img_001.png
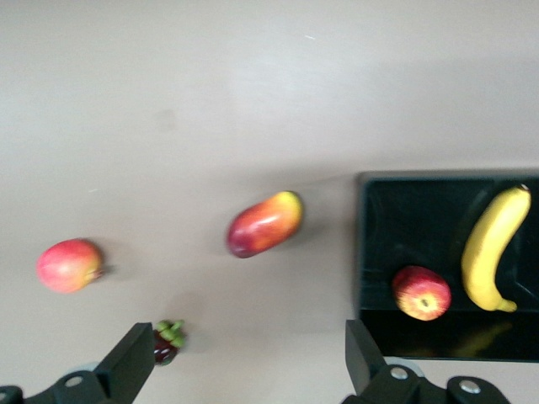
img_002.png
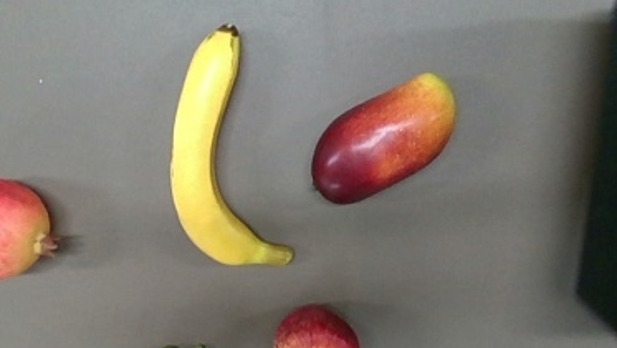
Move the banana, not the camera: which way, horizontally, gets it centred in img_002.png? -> Right
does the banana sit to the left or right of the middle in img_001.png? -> Right
